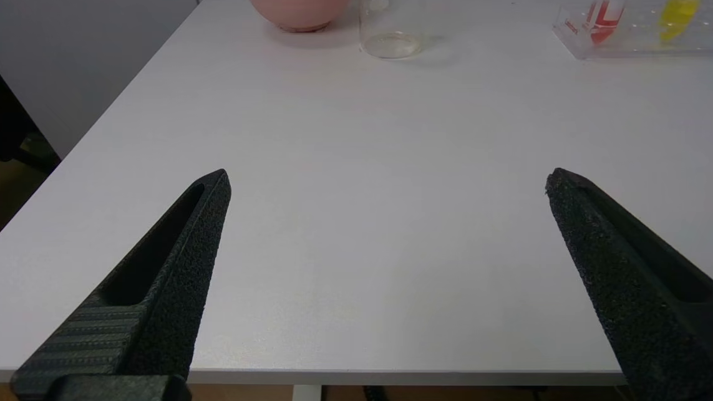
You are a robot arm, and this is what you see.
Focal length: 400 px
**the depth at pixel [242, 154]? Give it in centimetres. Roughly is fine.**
The depth is 34 cm.

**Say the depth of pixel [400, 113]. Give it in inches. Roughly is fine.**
Depth: 15 in.

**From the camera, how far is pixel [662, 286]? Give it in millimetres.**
Pixel [662, 286] sits about 75 mm away.

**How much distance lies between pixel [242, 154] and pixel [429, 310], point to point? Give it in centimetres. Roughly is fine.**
~20 cm

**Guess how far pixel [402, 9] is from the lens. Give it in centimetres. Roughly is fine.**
Roughly 42 cm from the viewpoint.

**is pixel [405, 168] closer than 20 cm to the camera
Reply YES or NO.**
NO.

